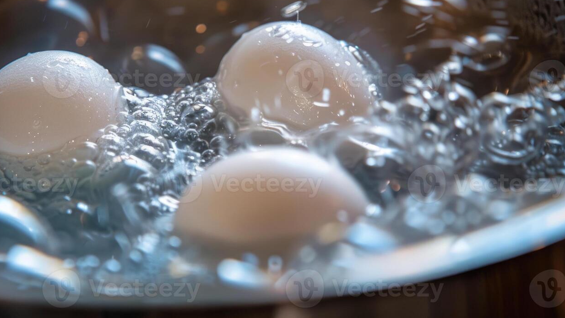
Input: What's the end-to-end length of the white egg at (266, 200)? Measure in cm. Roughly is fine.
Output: around 5 cm
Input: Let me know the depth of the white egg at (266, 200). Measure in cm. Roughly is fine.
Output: around 26 cm
